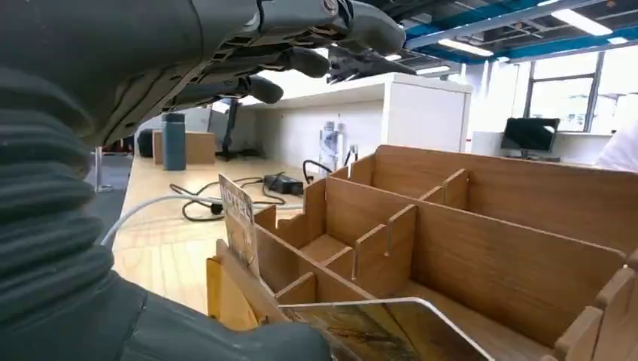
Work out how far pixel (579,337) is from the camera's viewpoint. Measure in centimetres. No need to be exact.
9 cm
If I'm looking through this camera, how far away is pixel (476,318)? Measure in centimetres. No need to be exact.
17 cm
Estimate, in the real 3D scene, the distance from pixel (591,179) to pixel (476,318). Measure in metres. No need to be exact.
0.10 m
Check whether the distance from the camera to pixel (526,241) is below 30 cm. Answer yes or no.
Yes
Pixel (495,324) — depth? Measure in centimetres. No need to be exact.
17 cm
